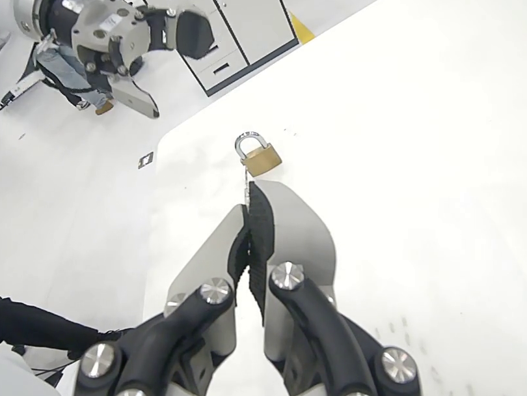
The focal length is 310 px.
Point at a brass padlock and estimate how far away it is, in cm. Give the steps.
Pixel: (261, 159)
Edge pixels: (241, 161), (269, 143)
Apparent span = √((269 - 241)² + (161 - 143)²) = 33 px
Actual span ≈ 4.1 cm
Depth = focal length × actual span / apparent span = 310 × 4.1 / 33 = 38.5 cm
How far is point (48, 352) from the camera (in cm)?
146.5
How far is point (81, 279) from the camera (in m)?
1.707
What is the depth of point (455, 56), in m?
0.364
